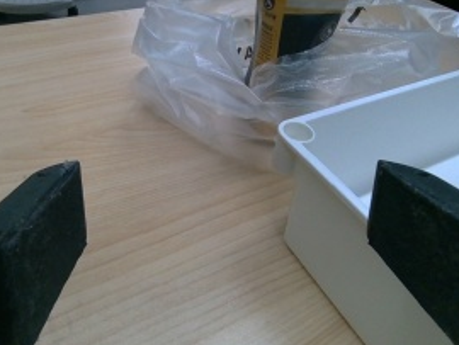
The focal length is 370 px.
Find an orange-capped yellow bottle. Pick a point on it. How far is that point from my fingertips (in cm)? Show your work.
Where the fingertips would meet: at (222, 181), depth: about 11.2 cm
Orange-capped yellow bottle: at (301, 7), depth: about 22.4 cm
Ahead = object depth - fingertip depth = 22.4 - 11.2 = 11.2 cm
Right of the fingertips: about 5.9 cm
Down from the fingertips: about -9.9 cm
Distance = sqrt(ahead^2 + right^2 + down^2) = sqrt(11.2^2 + 5.9^2 + (-9.9)^2) = 16.1 cm
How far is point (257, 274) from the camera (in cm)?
21.5
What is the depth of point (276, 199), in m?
0.260
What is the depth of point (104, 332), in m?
0.186
